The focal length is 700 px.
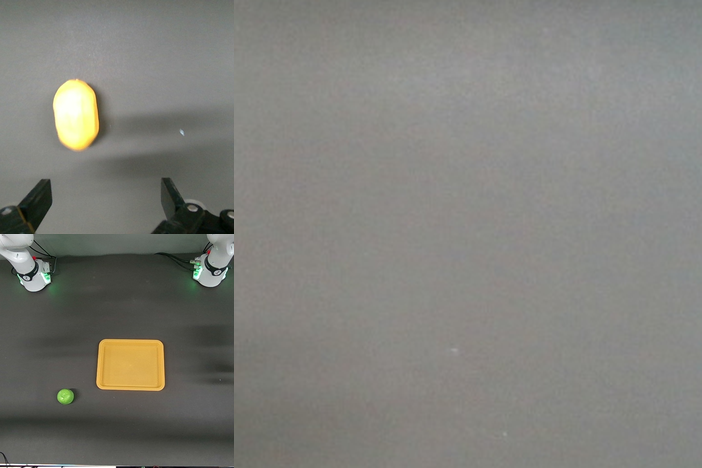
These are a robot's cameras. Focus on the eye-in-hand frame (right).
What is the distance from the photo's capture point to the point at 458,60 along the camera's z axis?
55.4 cm

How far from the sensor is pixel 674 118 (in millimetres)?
585

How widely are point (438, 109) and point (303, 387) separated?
25.2 centimetres

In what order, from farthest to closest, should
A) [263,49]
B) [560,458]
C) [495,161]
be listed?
[560,458]
[495,161]
[263,49]

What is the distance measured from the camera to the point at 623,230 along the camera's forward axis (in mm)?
591

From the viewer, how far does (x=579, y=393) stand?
1.978 ft

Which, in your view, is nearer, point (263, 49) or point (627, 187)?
point (263, 49)

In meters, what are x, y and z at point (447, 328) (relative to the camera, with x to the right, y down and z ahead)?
(-0.017, 0.078, 0.578)

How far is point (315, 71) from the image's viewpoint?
0.54 m

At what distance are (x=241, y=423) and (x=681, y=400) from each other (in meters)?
0.37

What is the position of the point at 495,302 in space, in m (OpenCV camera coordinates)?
(0.021, 0.057, 0.582)

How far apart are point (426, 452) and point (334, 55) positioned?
335 millimetres

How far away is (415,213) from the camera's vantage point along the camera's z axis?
56.3 cm

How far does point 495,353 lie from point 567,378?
0.215ft

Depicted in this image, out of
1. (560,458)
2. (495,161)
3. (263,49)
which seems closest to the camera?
(263,49)

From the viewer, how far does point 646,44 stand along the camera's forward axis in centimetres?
57.5

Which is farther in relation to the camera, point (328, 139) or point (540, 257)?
point (540, 257)

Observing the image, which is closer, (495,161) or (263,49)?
(263,49)

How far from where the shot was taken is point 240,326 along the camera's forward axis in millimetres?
551

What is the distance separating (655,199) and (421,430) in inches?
10.59

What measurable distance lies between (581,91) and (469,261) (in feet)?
0.52

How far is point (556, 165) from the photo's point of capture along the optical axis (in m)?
0.58

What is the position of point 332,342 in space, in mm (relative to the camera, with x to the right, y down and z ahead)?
(-112, 89, 565)
